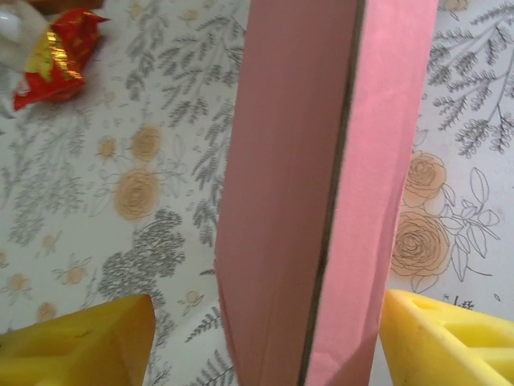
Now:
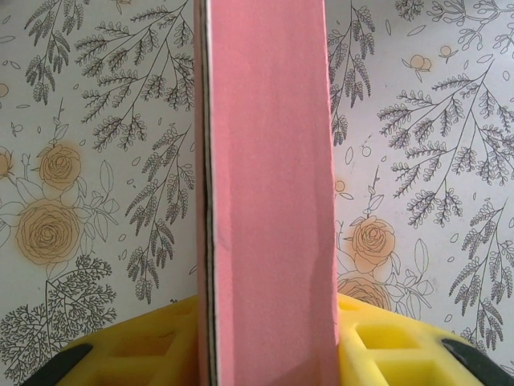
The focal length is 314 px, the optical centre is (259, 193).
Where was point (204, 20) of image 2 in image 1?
moved
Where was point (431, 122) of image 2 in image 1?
[474, 54]
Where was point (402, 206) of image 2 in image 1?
[450, 137]
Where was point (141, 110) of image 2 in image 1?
[204, 92]
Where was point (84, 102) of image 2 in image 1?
[163, 94]
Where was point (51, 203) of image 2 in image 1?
[139, 171]
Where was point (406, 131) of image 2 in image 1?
[446, 67]
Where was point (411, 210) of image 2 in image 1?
[461, 140]
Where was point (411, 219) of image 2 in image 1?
[462, 149]
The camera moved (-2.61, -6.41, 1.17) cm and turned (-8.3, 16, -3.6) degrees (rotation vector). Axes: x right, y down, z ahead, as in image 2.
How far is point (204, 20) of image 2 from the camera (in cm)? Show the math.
Match in image 1: it moved, so can't triangulate
Depth ≈ 6.2 cm
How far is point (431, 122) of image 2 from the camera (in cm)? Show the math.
Match in image 1: (474, 54)
Lens distortion: small
Without the rotation = (474, 54) rotated by (8.3, -16, 3.6) degrees = (382, 31)
Shift in y = 31 - 122 = -91 px
Pixels from centre = 31 - 193 = -162 px
Depth = (focal length * move down - pixels from centre * move ahead) / shift = (314 * (-6.41) - (-162) * 1.17) / (-91) = (-2012.74 - (-189.54)) / (-91) = -1823.2 / (-91) = 20.0 cm
